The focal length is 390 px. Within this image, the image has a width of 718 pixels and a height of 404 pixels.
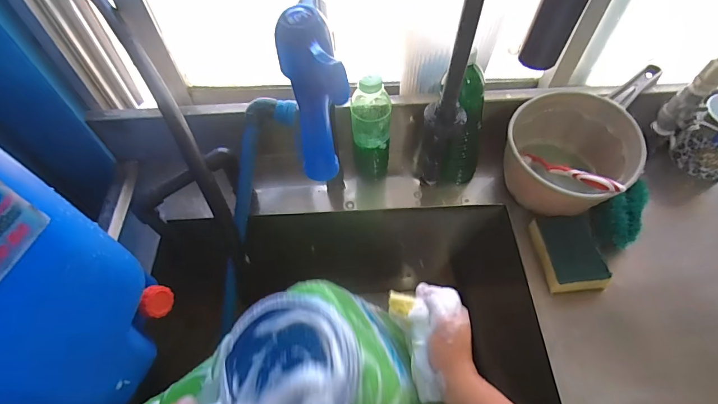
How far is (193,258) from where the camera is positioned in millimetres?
634

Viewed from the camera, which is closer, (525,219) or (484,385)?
(484,385)

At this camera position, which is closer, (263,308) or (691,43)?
(263,308)

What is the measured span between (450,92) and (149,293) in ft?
1.380

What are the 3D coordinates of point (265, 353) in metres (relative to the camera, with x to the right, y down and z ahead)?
(-0.080, 0.129, 0.335)

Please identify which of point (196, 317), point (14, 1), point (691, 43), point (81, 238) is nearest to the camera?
point (81, 238)

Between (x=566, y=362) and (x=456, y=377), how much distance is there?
17.0 cm

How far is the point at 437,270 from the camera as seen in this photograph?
2.872ft

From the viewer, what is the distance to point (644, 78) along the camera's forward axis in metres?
0.582

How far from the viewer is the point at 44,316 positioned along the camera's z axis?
0.308 m

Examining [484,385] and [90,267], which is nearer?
[90,267]

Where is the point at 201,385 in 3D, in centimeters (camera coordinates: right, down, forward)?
(-16.4, 19.0, 40.5)

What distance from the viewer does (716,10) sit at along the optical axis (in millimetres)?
499

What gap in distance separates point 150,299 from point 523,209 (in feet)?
1.668

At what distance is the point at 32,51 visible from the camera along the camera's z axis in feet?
1.744

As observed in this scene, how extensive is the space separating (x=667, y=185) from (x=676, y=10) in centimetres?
27.9

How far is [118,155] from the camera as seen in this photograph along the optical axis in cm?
63.6

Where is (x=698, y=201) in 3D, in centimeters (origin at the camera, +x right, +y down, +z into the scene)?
(57.2, -0.1, 66.0)

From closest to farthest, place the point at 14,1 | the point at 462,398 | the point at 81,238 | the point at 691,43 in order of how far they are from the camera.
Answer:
the point at 81,238
the point at 462,398
the point at 14,1
the point at 691,43

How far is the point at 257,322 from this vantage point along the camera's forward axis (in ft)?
1.142

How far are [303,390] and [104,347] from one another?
209 mm

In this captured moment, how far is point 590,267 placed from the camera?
1.673 feet

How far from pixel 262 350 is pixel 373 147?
323 millimetres
